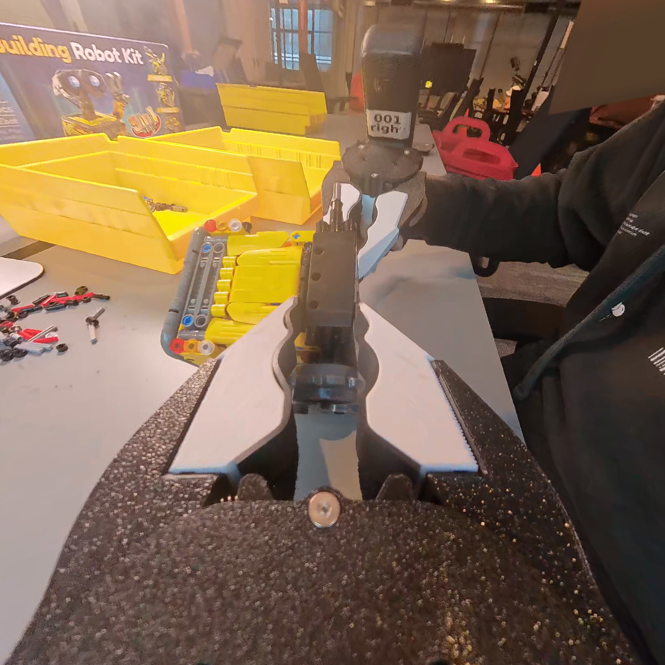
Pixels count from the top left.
[request] What's the z-distance of the grey table seen at 90,432 from the camera?
[reply] I'd say 197 mm.
[request] From the camera's viewpoint, is the yellow building-brick model seen at 258,281 closer in than the kit box seen at 86,79?
[reply] Yes.
[request] Compare the depth of the surface at 518,175 and the surface at 342,455. Which is farther?
[reply] That's the surface at 518,175.
[request] What's the 3D distance the surface at 539,473 to the yellow building-brick model seen at 258,281?
[reply] About 144 mm.
